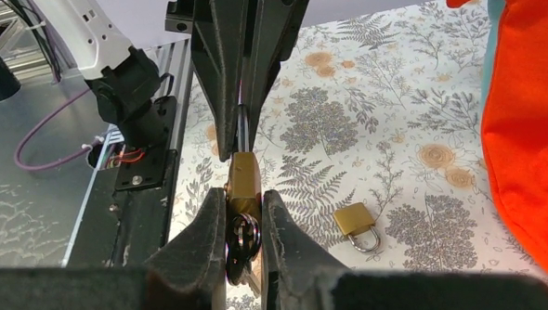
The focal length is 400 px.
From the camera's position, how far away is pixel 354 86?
621 millimetres

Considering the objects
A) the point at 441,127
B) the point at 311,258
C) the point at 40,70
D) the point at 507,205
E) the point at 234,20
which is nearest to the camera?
the point at 311,258

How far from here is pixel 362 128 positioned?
1.823 ft

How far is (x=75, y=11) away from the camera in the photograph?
1.474 ft

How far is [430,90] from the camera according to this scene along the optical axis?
1.912ft

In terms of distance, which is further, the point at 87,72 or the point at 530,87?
the point at 87,72

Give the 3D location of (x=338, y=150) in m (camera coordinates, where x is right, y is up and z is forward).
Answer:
(0.083, 0.006, 0.534)

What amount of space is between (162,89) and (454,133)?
0.48 m

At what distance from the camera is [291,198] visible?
1.620ft

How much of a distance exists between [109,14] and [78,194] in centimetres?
40.7

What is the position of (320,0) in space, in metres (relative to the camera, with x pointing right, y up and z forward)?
(0.091, 0.305, 0.793)

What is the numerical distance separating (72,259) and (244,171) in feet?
1.44

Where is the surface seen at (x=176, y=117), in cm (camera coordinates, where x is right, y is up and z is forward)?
(-15.9, 6.1, 64.7)

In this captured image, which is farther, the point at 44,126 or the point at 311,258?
the point at 44,126

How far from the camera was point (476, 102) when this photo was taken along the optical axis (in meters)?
0.55

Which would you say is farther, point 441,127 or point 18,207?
point 18,207

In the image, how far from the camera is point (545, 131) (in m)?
0.39

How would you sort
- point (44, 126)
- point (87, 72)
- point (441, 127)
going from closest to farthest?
point (87, 72) < point (441, 127) < point (44, 126)

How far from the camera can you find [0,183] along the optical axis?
61.0 cm

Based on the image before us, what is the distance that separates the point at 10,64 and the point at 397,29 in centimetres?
87.4

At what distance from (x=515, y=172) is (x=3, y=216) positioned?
2.137 ft

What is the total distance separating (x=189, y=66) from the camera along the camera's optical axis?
0.75 metres

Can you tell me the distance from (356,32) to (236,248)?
0.68 metres
